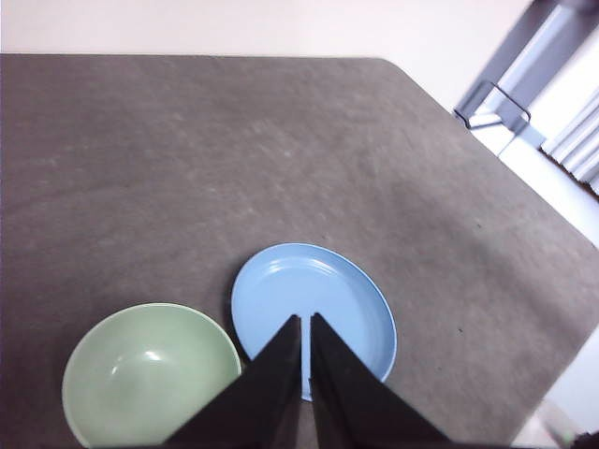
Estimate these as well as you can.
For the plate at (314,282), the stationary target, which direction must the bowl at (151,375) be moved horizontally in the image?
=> right
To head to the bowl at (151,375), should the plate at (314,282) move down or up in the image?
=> down
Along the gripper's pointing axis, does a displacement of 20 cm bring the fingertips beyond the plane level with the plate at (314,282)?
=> no
